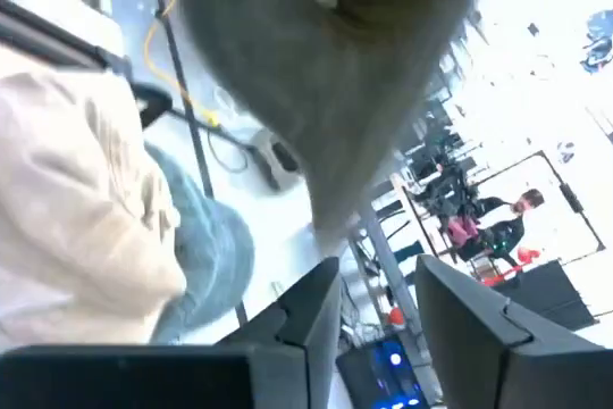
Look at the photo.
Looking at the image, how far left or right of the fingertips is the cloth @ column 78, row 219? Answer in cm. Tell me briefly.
Best guess: 14.2 cm left.
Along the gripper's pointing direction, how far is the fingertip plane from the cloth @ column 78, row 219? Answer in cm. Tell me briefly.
Approx. 7.2 cm.
